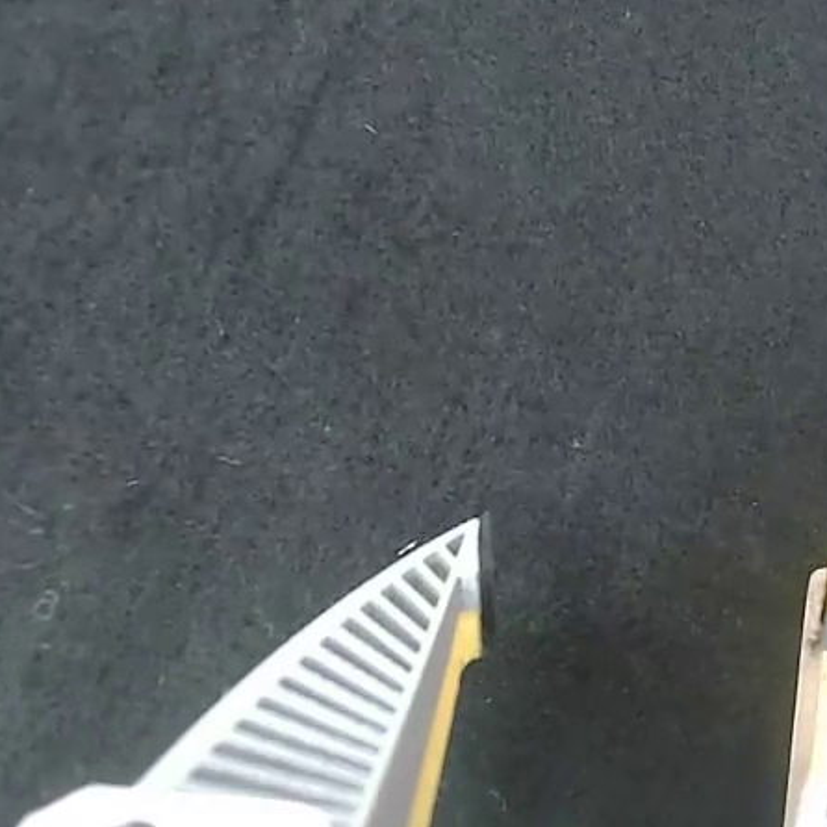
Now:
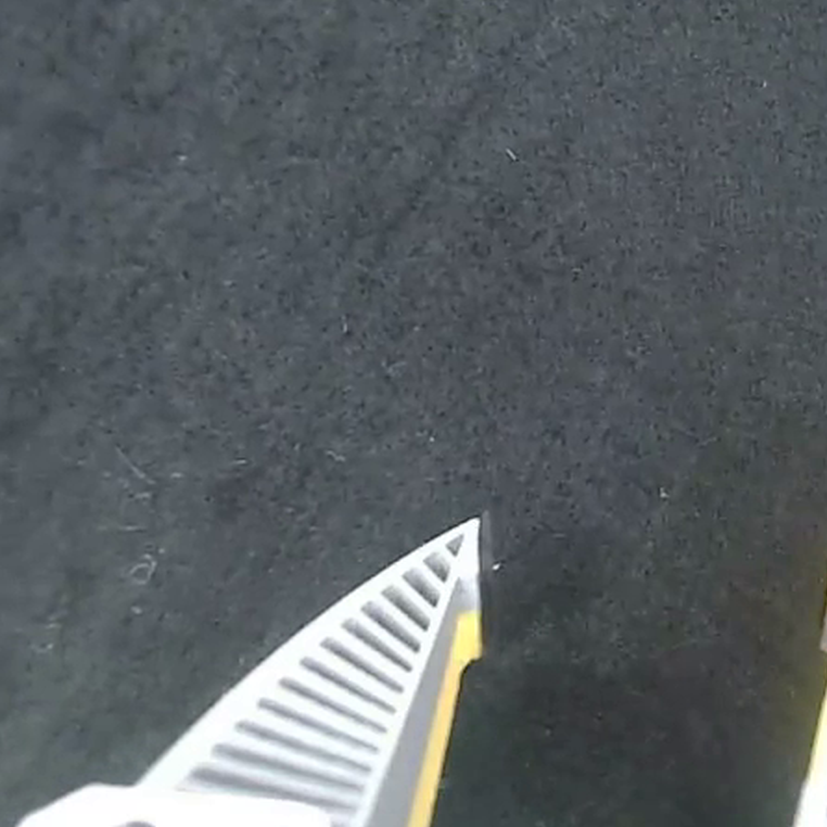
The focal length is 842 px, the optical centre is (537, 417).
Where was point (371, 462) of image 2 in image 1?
[268, 461]
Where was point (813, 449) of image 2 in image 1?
[727, 375]
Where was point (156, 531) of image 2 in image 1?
[55, 564]
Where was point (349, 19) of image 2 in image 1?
[183, 21]
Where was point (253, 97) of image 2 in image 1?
[94, 116]
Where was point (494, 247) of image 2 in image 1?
[366, 225]
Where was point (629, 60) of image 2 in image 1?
[482, 13]
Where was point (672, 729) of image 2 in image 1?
[616, 677]
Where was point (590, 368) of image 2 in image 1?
[483, 330]
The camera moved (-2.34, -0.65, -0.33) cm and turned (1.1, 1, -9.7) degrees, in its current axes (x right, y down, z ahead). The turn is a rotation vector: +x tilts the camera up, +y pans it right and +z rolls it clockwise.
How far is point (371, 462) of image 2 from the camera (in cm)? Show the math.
In image 1: (268, 461)
Lens distortion: small
Corrected for the turn = (268, 461) rotated by (-1.1, -1, 9.7) degrees = (247, 430)
Parallax in x = 247 − 371 = -124 px
Pixels from centre = 247 − 537 = -290 px
Depth = (focal length × move right − pixels from centre × move ahead) / parallax = (842 × (-2.34) − (-290) × (-0.33)) / (-124) = (-1970.28 − 95.7) / (-124) = -2065.98 / (-124) = 16.7 cm
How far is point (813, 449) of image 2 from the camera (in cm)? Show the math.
In image 1: (727, 375)
Lens distortion: small
Corrected for the turn = (727, 375) rotated by (-1.1, -1, 9.7) degrees = (715, 422)
Parallax in x = 715 − 813 = -98 px
Pixels from centre = 715 − 537 = 178 px
Depth = (focal length × move right − pixels from centre × move ahead) / parallax = (842 × (-2.34) − 178 × (-0.33)) / (-98) = (-1970.28 − (-58.74)) / (-98) = -1911.54 / (-98) = 19.5 cm
